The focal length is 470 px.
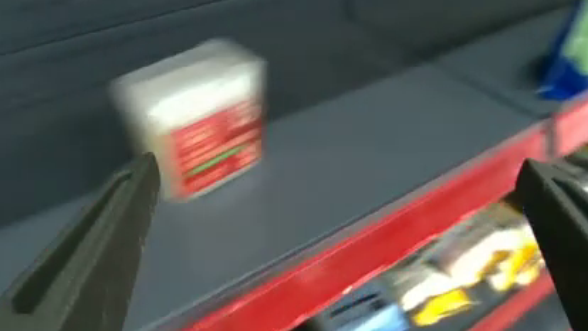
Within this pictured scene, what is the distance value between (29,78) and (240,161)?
0.240 m

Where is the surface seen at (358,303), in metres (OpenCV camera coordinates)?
(0.099, 0.212, 0.705)

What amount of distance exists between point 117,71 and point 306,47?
0.208 m

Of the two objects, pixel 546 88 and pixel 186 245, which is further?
pixel 546 88

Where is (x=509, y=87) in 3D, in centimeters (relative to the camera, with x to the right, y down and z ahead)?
(20.8, -7.5, 45.1)

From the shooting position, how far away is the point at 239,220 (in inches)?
13.45

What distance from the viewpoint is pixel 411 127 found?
0.410 meters

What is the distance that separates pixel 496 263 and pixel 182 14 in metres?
0.610

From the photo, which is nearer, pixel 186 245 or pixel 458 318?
pixel 186 245

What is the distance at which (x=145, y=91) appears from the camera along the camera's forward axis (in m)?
0.332

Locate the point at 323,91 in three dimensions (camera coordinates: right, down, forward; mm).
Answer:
(29, -73, 472)

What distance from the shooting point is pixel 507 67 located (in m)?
0.482

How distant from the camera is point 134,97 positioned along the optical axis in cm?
32.7

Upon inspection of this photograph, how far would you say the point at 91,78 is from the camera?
1.603 ft

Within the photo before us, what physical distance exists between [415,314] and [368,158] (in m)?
0.439

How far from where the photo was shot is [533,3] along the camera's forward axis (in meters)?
0.614

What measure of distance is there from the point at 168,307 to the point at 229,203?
0.095 m

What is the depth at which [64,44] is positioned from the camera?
18.09 inches

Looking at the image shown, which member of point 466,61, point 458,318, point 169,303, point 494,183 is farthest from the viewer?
point 458,318

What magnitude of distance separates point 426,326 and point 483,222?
20.0cm

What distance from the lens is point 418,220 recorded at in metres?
0.345

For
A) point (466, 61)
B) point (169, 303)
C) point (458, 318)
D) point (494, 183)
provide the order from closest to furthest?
point (169, 303)
point (494, 183)
point (466, 61)
point (458, 318)

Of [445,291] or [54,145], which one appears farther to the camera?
[445,291]
